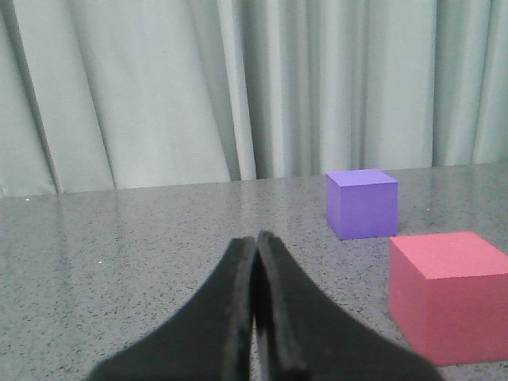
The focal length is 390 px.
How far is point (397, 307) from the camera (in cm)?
27.1
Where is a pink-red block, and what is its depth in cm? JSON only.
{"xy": [448, 277], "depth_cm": 22.1}
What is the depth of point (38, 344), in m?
0.279
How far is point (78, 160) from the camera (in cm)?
65.2
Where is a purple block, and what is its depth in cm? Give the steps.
Pixel: (362, 210)
Edge pixels: (327, 205), (397, 203)
Apparent size = √((397 - 327)² + (205 - 203)²) = 70 px
True size ≈ 7.6 cm
Depth = focal length × true size / apparent size = 390 × 7.6 / 70 = 42.3 cm
